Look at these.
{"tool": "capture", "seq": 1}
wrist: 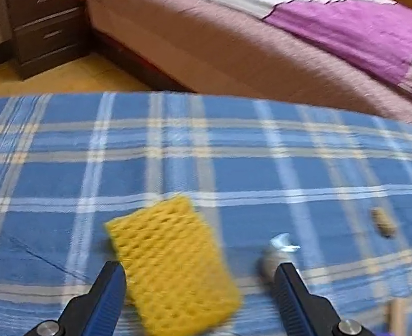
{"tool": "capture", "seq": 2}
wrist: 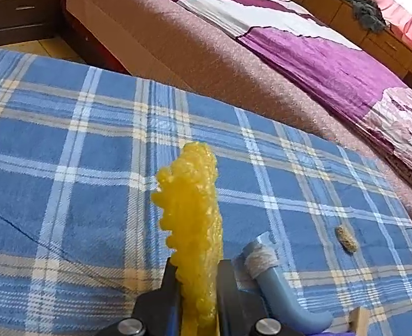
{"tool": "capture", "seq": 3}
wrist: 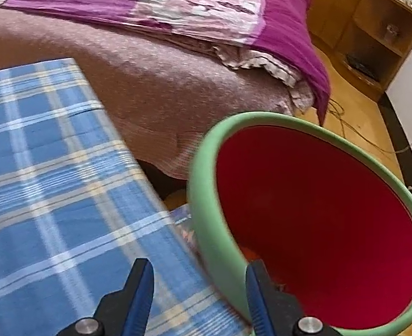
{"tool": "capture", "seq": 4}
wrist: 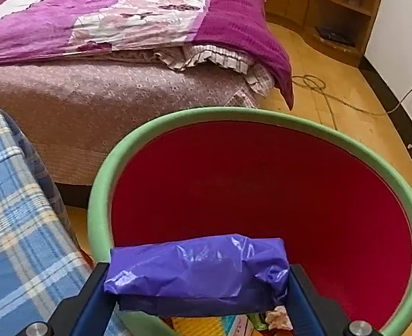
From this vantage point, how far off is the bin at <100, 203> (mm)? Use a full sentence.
The bin at <100, 203> has a depth from the camera of 183mm.

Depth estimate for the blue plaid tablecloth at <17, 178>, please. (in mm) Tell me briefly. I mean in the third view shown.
The blue plaid tablecloth at <17, 178> sits 213mm from the camera.

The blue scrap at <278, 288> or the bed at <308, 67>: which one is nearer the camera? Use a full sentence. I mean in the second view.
Of the blue scrap at <278, 288> and the bed at <308, 67>, the shallower in depth is the blue scrap.

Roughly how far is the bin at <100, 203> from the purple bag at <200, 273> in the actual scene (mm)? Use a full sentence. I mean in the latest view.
Taking depth into account, the bin at <100, 203> and the purple bag at <200, 273> are 100mm apart.

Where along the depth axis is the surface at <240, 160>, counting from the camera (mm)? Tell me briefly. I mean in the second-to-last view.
The surface at <240, 160> is at a depth of 321mm.

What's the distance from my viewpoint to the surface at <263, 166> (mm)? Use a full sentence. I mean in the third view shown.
The camera sees the surface at <263, 166> at a depth of 354mm.

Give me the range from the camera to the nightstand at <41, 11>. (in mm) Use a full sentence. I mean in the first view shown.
From where the picture was taken, the nightstand at <41, 11> is about 1182mm away.

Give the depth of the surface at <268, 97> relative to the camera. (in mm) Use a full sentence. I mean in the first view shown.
The image puts the surface at <268, 97> at a depth of 821mm.

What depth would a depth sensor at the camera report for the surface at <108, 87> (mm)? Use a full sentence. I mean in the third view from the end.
Along the camera's viewing axis, the surface at <108, 87> is 260mm out.

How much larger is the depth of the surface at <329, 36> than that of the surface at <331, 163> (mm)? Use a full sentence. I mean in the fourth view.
The offset in depth of the surface at <329, 36> relative to the surface at <331, 163> is 1896mm.

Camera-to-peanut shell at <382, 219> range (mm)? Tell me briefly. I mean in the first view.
The peanut shell at <382, 219> sits 217mm from the camera.

